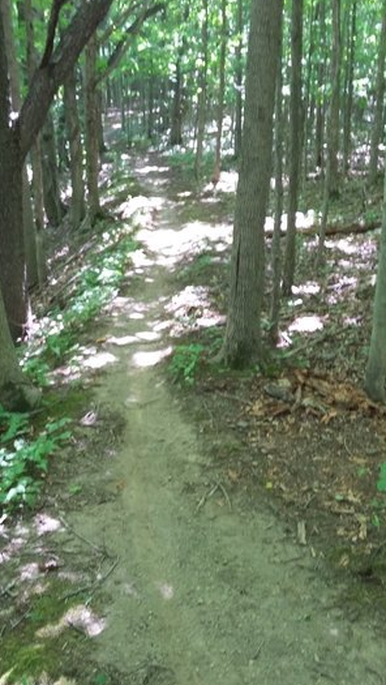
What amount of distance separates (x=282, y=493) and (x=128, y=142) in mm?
42786

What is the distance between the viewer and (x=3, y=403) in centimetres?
654

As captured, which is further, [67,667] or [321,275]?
[321,275]

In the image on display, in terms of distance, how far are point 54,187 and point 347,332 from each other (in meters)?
16.7

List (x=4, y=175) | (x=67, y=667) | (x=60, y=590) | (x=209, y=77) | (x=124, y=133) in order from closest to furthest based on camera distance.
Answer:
(x=67, y=667)
(x=60, y=590)
(x=4, y=175)
(x=209, y=77)
(x=124, y=133)

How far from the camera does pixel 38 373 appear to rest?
26.1ft

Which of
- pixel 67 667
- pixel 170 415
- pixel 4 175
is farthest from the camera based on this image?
pixel 4 175

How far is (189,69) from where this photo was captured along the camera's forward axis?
29680 millimetres

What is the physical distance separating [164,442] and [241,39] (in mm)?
20818

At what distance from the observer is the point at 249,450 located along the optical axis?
234 inches

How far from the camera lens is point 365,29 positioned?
25125mm

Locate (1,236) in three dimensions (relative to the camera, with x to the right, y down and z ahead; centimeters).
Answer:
(-280, -155, 919)

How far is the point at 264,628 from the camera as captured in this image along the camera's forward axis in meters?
4.02

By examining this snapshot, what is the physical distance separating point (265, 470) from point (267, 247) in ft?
28.4

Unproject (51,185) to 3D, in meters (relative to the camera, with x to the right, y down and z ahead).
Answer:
(-5.04, -5.58, 22.31)

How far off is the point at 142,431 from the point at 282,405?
4.87ft

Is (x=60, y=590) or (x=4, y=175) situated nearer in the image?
(x=60, y=590)

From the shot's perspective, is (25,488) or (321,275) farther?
(321,275)

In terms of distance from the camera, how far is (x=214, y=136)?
4174cm

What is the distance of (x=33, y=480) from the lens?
18.4 feet

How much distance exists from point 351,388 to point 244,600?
3.21m

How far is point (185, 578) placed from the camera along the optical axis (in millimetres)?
4485

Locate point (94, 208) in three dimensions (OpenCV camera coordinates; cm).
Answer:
(-285, -389, 1813)
